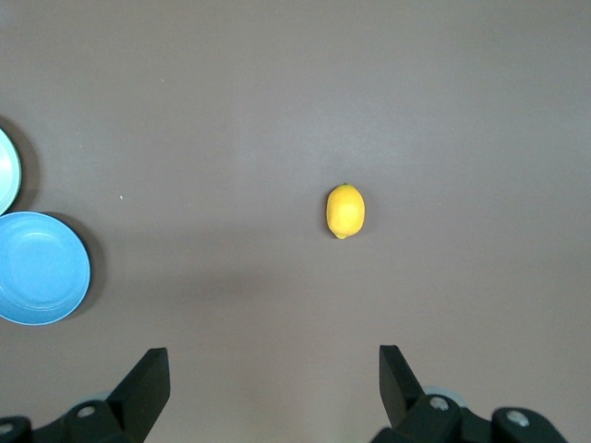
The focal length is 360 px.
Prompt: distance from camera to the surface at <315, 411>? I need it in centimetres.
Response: 67.9 cm

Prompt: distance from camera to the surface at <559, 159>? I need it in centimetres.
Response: 63.3 cm

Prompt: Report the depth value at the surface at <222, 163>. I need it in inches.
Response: 24.3 in

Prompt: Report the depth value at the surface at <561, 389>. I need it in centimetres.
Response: 68.8 cm

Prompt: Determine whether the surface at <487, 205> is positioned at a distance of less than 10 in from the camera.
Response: no

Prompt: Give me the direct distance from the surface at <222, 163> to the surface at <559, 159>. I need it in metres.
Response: 0.598 m

